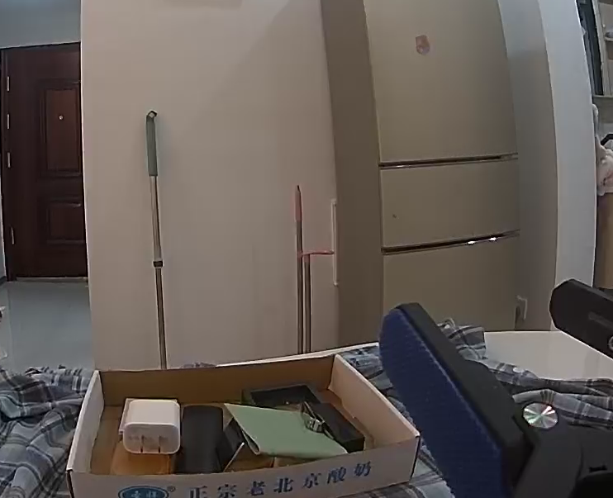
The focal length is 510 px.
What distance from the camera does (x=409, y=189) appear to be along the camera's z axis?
1499 mm

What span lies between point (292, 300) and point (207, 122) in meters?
0.737

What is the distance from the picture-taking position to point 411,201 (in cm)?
150.7

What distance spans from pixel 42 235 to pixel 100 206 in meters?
2.806

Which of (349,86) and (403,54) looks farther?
(349,86)

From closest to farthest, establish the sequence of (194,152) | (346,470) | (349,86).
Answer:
(346,470)
(349,86)
(194,152)

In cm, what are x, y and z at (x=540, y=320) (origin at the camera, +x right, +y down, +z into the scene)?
(94.5, 30.9, 186.6)

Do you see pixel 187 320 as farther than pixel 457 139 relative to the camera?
Yes

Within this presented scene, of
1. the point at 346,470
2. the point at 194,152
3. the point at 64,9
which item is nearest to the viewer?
the point at 346,470

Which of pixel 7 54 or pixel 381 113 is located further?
pixel 7 54

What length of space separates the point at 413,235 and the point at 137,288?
3.250ft

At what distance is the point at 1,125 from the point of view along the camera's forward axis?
3.833 m

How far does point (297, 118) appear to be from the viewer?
6.139 ft

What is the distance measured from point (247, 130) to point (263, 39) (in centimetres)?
35.8

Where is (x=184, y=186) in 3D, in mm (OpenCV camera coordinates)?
(-440, -226, 1794)

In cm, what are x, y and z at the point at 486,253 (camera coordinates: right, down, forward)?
(59.4, 3.5, 160.0)

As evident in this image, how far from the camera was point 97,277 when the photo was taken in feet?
5.747

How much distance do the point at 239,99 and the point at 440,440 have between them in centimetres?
182.8

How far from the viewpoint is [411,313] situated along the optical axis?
0.389ft

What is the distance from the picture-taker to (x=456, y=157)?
4.996ft

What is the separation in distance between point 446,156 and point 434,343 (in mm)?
1491

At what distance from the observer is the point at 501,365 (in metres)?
0.507

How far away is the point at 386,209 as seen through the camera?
1492 millimetres
